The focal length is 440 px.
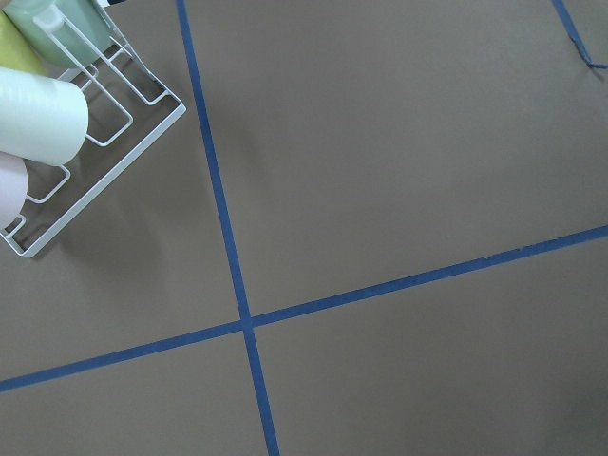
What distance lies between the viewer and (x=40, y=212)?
462 millimetres

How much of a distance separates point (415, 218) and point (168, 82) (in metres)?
0.303

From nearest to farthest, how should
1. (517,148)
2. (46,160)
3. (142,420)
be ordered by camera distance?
1. (46,160)
2. (142,420)
3. (517,148)

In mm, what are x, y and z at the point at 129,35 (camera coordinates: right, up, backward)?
(-200, 223, -504)

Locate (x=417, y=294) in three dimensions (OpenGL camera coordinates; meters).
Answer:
(0.106, -0.060, -0.414)

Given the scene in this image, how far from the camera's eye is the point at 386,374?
0.401m

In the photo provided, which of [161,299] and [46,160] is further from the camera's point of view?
[161,299]

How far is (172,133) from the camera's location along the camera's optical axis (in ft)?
1.545

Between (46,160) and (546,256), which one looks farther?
(546,256)

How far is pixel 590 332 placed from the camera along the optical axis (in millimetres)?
394

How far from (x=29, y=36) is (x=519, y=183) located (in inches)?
17.82

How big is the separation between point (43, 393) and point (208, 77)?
1.183 feet

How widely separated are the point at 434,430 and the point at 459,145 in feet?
0.885

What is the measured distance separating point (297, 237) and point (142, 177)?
0.177 meters

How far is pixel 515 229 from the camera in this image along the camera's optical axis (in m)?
0.420

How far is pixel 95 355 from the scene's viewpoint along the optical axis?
1.397 feet

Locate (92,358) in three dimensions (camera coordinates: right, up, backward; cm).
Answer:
(-20.4, -12.4, -42.6)

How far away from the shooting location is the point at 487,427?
38.4 centimetres

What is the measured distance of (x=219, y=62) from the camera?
1.597 ft

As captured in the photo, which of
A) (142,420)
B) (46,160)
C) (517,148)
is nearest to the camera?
(46,160)

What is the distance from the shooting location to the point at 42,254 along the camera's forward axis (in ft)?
1.487

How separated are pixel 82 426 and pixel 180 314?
0.445 feet
